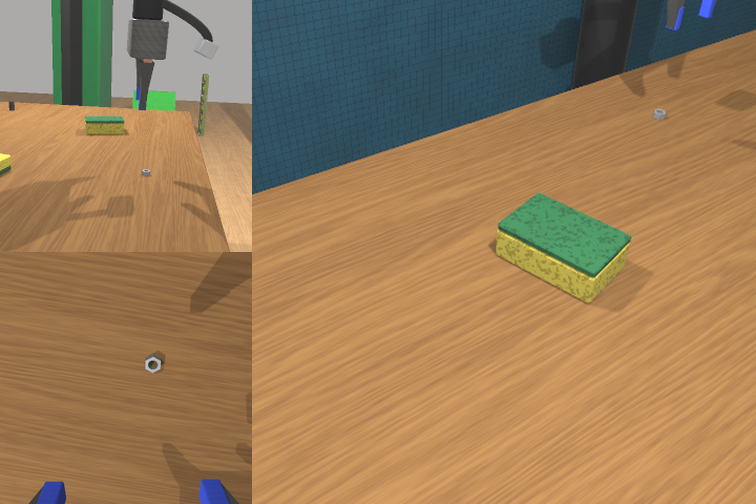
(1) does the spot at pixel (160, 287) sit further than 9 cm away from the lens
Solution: Yes
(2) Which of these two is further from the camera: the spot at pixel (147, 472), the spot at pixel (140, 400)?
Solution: The spot at pixel (147, 472)
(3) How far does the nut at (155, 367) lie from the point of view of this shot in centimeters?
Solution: 21.6 cm
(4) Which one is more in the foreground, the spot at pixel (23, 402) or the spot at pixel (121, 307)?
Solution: The spot at pixel (121, 307)
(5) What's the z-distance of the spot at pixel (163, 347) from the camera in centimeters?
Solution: 21.2 cm
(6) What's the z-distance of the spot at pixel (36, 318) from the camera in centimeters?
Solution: 20.9 cm
